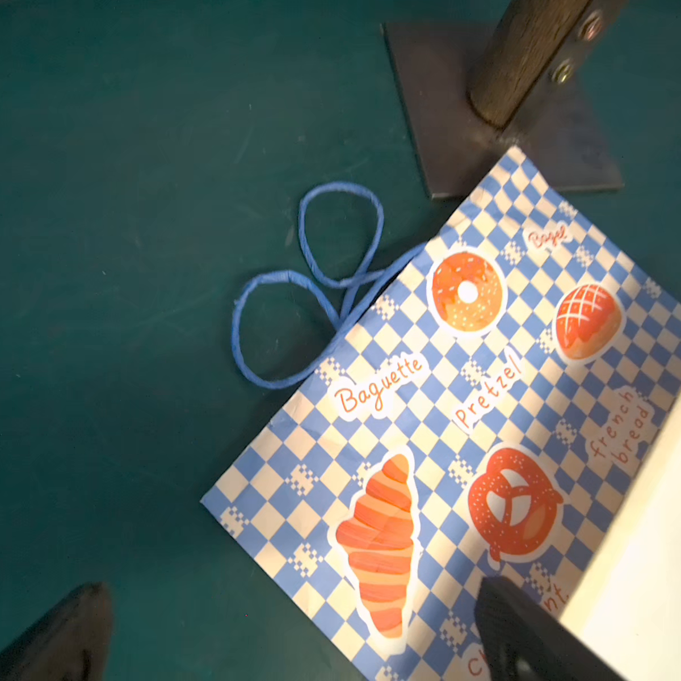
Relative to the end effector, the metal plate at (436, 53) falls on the right.
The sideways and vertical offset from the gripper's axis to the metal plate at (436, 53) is 102 millimeters to the right and 150 millimeters up.
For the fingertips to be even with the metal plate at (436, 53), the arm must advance 274 millimeters.
